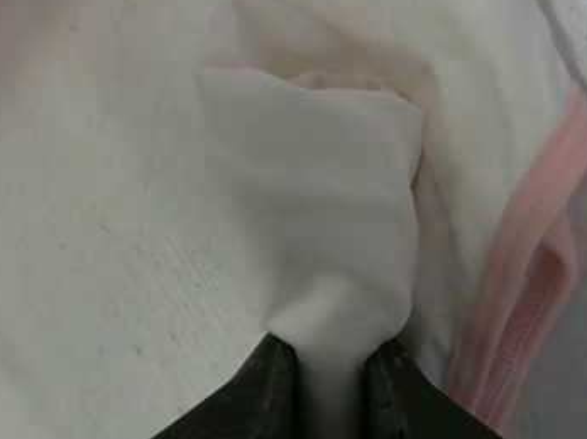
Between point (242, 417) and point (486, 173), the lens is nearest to point (242, 417).
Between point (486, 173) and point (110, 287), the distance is 13.2 cm.
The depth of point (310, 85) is 13.0 cm.
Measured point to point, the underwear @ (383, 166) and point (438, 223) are 2.0 cm apart.
